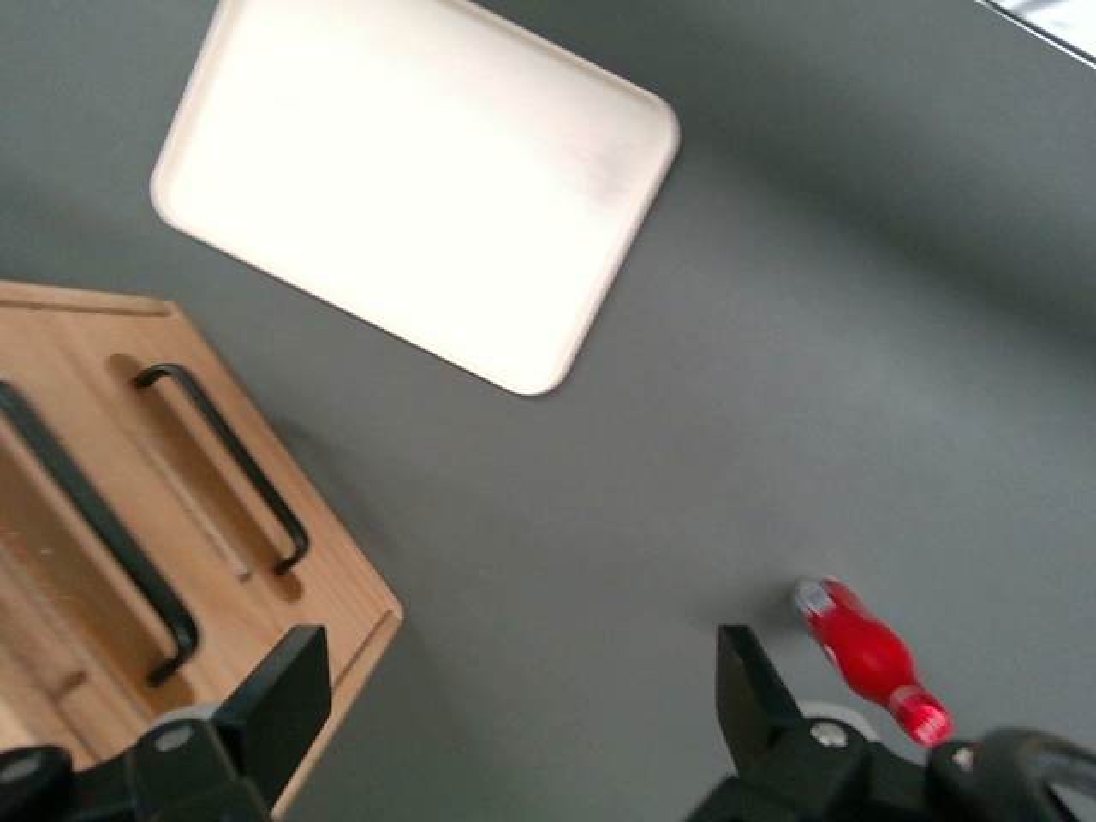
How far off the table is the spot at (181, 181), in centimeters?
0.0
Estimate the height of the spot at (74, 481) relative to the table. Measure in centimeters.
27.6
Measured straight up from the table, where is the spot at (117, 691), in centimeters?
29.5
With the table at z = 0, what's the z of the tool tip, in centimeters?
42.3
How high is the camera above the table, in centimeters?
56.9
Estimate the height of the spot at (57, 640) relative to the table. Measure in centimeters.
30.1
